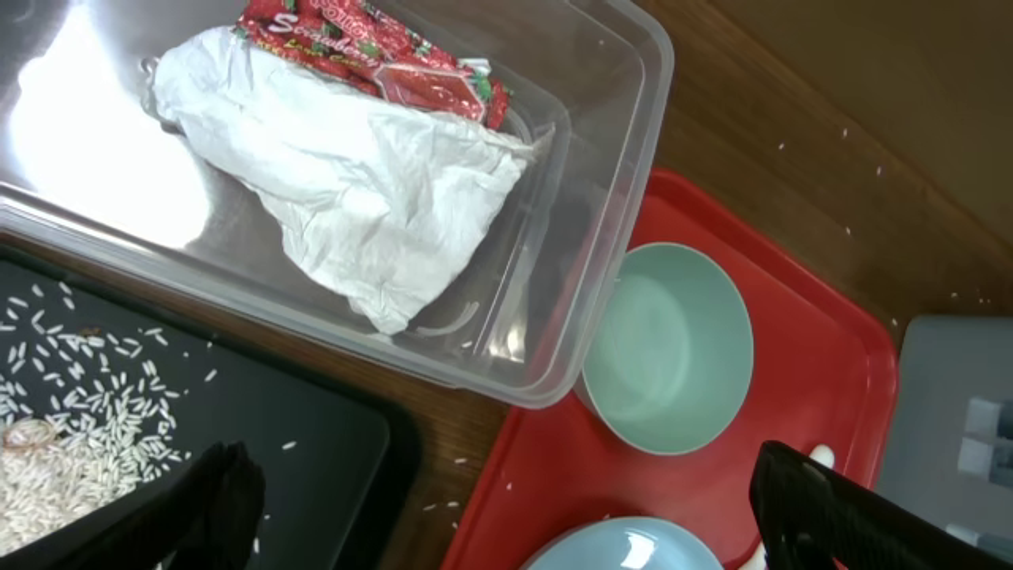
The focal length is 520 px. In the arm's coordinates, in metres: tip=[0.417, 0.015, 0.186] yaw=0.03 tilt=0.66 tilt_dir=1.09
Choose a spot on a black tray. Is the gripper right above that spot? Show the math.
Black tray: pixel (325, 459)
Where the gripper would land: (376, 386)
Gap right in the image: about -0.025 m
Gap up in the image: about -0.037 m
Image right, in the arm's axes = (cos(yaw), sin(yaw)) = (cos(0.03), sin(0.03)) = (1.000, 0.030)
Image up, in the arm's axes = (-sin(yaw), cos(yaw)) = (-0.030, 1.000)
Move = gap right * image right + gap up * image up = -0.025 * (1.000, 0.030) + (-0.037) * (-0.030, 1.000) = (-0.024, -0.038) m
New position = tip + move = (0.417, 0.015) + (-0.024, -0.038) = (0.393, -0.023) m
Length of the move = sqrt((-0.024)^2 + (-0.038)^2) = 0.045 m
Lined up (within 0.02 m)? 0.045 >= 0.02, so no
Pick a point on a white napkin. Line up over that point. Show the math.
White napkin: pixel (350, 176)
Where the gripper would land: (376, 386)
Gap right in the image: about -0.020 m
Gap up in the image: about 0.104 m
Image right, in the arm's axes = (cos(yaw), sin(yaw)) = (cos(0.03), sin(0.03)) = (1.000, 0.030)
Image up, in the arm's axes = (-sin(yaw), cos(yaw)) = (-0.030, 1.000)
Move = gap right * image right + gap up * image up = -0.020 * (1.000, 0.030) + 0.104 * (-0.030, 1.000) = (-0.023, 0.103) m
New position = tip + move = (0.417, 0.015) + (-0.023, 0.103) = (0.394, 0.118) m
Length of the move = sqrt((-0.023)^2 + 0.103^2) = 0.106 m
Lined up before moving (within 0.02 m)? 0.106 >= 0.02, so no
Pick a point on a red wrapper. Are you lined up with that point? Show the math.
Red wrapper: pixel (372, 56)
Where the gripper would land: (376, 386)
Gap right in the image: about -0.012 m
Gap up in the image: about 0.169 m
Image right, in the arm's axes = (cos(yaw), sin(yaw)) = (cos(0.03), sin(0.03)) = (1.000, 0.030)
Image up, in the arm's axes = (-sin(yaw), cos(yaw)) = (-0.030, 1.000)
Move = gap right * image right + gap up * image up = -0.012 * (1.000, 0.030) + 0.169 * (-0.030, 1.000) = (-0.017, 0.169) m
New position = tip + move = (0.417, 0.015) + (-0.017, 0.169) = (0.400, 0.184) m
Length of the move = sqrt((-0.017)^2 + 0.169^2) = 0.170 m
Lined up (within 0.02 m)? 0.170 >= 0.02, so no
